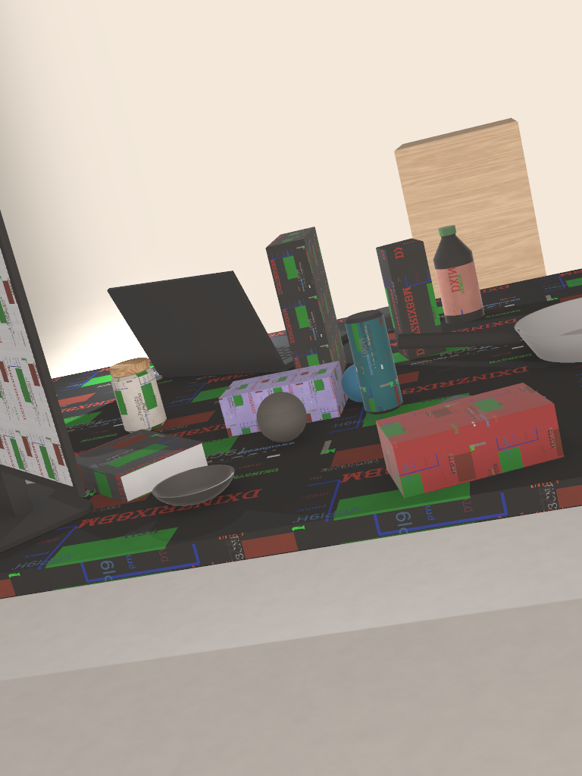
> Out of the jar located at (137, 395) and the can located at (373, 361), which is closer in?
1) the jar
2) the can
2
> Range to the box located at (305, 299)?
1) 17.4 ft
2) 31.9 ft
3) 9.5 ft
4) 5.2 ft
4
> what is distance between the can located at (373, 361) and the box located at (305, 299)
1) 0.7 ft
2) 1.5 ft
1
